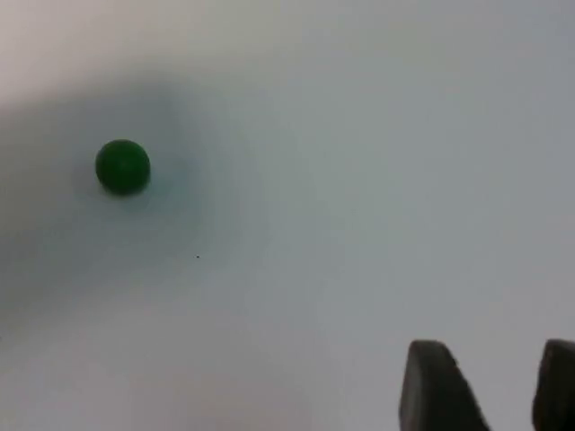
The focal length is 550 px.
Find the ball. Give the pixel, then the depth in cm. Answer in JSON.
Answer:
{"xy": [121, 165], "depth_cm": 43.5}

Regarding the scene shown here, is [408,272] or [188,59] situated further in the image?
[188,59]

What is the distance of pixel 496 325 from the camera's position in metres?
0.41

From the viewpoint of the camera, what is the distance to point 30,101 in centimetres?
51.0

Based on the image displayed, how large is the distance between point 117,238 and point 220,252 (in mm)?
85

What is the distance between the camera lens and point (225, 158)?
0.48m

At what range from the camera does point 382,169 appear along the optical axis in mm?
470

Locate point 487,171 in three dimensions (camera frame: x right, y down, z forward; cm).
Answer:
(17.0, -5.1, 46.7)

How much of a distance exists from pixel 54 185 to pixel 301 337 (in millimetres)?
246

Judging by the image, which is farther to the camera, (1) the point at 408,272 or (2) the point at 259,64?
(2) the point at 259,64

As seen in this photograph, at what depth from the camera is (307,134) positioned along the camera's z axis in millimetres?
489

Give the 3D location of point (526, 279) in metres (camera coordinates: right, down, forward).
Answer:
(0.183, 0.037, 0.422)

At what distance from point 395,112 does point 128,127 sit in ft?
0.79

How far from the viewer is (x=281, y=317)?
41.0 centimetres

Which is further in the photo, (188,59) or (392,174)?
(188,59)

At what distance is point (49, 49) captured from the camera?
540 millimetres

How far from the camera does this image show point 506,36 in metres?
0.54

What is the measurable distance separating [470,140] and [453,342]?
0.18 meters
